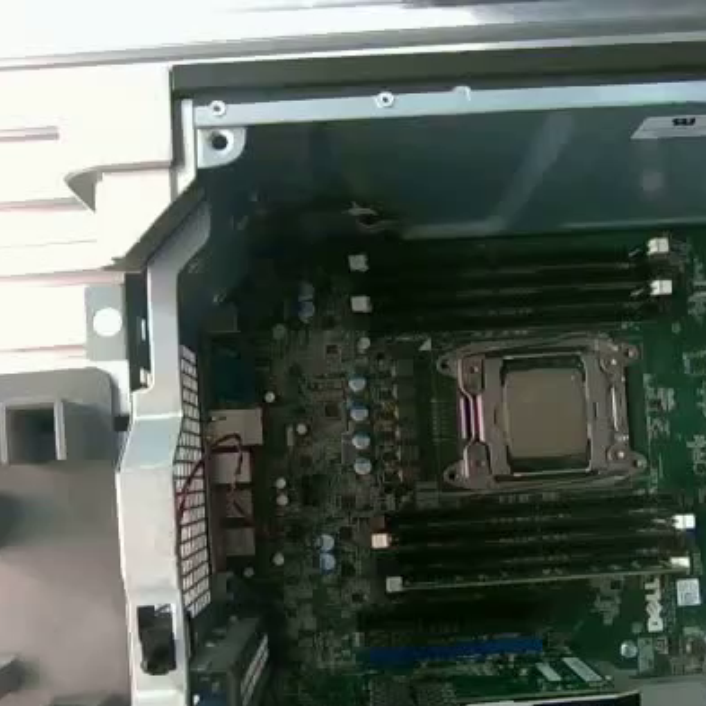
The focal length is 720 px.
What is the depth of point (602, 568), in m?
0.355
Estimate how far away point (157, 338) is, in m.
0.222
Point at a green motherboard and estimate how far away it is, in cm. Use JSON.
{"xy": [631, 591], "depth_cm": 35.7}
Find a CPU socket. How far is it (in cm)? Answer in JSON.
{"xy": [543, 421], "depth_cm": 35.2}
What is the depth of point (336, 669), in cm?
35.2
